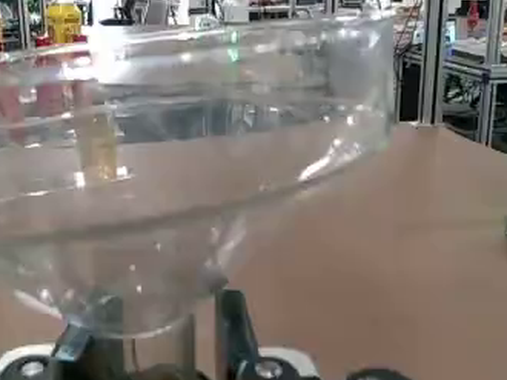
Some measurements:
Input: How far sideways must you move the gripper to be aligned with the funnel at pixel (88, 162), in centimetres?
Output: left by 1.2
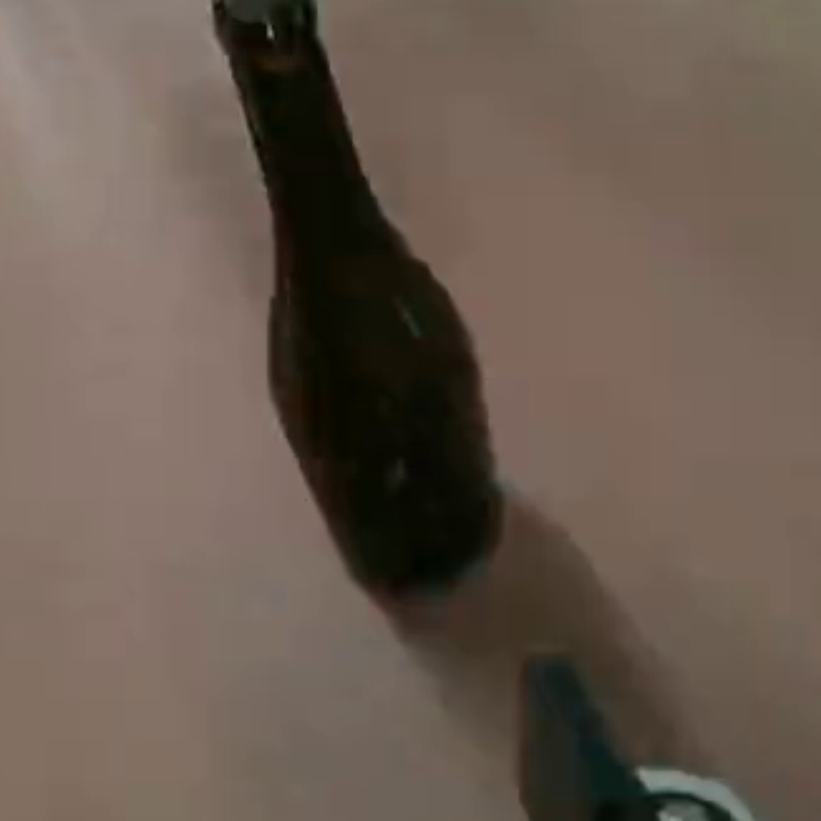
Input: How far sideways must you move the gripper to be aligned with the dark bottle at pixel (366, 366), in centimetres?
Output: right by 3.2
